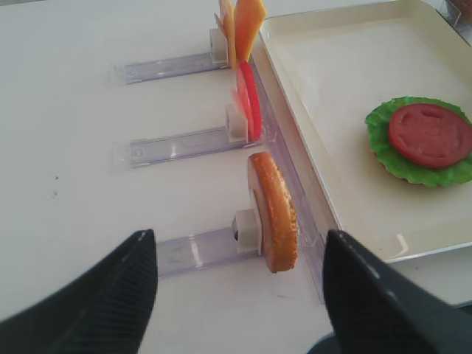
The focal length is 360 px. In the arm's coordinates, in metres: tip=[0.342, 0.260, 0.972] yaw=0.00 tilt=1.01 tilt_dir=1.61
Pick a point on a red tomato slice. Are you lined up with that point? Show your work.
Red tomato slice: at (246, 82)
Going straight down, the gripper lands at: (254, 350)
Offset right in the picture ~ 0.003 m
Offset up in the picture ~ 0.215 m
Picture right, in the arm's axes = (cos(yaw), sin(yaw)) = (cos(0.00), sin(0.00)) = (1.000, 0.000)
Picture up, in the arm's axes = (-sin(yaw), cos(yaw)) = (0.000, 1.000)
Move = offset right * picture right + offset up * picture up = 0.003 * (1.000, 0.000) + 0.215 * (0.000, 1.000) = (0.003, 0.215) m
Target = tip + move = (0.342, 0.260) + (0.003, 0.215) = (0.345, 0.475) m
Length of the move = sqrt(0.003**2 + 0.215**2) = 0.215 m
Lined up (within 0.02 m)? 0.215 >= 0.02, so no
